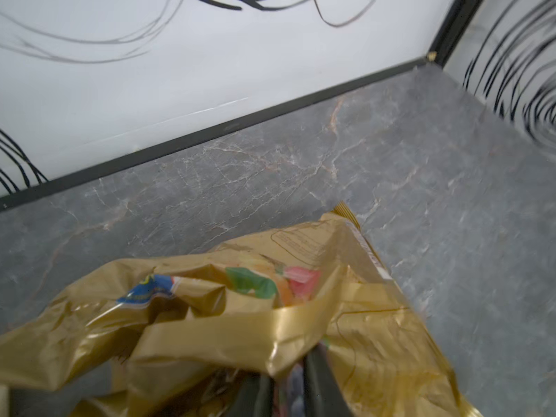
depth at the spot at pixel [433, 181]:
26.6 centimeters
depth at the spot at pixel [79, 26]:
21.3 centimeters
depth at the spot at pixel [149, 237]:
23.6 centimeters
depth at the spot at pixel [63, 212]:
24.9 centimeters
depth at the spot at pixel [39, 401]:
17.6 centimeters
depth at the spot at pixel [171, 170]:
27.4 centimeters
